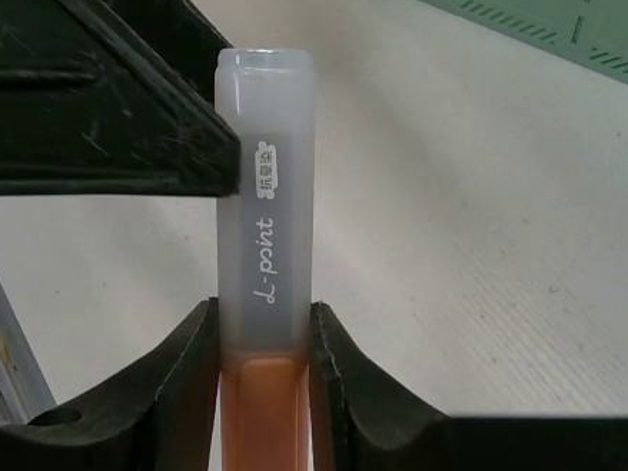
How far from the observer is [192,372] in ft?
0.315

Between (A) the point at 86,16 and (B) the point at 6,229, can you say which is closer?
(A) the point at 86,16

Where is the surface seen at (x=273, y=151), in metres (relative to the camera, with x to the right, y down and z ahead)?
(-0.009, -0.019, 0.125)

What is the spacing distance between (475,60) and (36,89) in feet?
0.934

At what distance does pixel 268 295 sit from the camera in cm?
13.1

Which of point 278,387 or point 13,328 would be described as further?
point 13,328

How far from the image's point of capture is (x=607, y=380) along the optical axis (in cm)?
27.9

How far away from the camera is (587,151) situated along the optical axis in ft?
1.018

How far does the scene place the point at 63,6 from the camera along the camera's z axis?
0.106 meters

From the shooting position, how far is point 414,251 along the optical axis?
0.320 meters

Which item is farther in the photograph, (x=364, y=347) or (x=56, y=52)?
(x=364, y=347)

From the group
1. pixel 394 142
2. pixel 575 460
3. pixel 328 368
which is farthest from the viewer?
pixel 394 142

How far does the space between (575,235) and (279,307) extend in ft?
0.735

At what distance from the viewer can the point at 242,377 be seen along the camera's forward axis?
0.132 m

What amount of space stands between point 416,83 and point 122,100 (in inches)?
10.39

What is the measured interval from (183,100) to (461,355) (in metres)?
0.233

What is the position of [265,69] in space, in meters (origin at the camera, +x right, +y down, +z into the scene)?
(-0.011, -0.036, 0.124)

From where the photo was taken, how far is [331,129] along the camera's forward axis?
0.353 meters

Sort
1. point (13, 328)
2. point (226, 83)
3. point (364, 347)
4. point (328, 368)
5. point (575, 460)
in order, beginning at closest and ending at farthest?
point (575, 460), point (328, 368), point (226, 83), point (364, 347), point (13, 328)

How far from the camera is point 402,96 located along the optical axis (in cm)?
34.6

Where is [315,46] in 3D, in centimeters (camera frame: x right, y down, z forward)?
(0.1, -12.4, 37.2)

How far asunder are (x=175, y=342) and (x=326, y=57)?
11.57 inches
